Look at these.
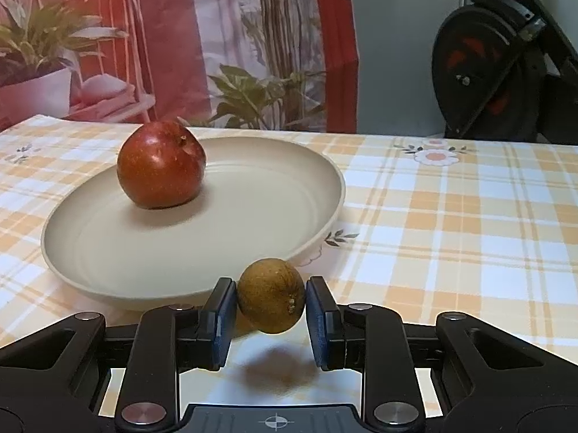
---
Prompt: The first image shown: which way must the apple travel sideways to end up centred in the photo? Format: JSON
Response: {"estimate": "right"}

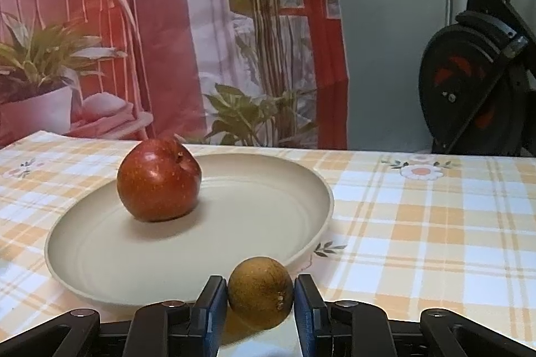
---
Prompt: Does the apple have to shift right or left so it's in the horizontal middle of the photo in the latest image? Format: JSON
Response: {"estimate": "right"}

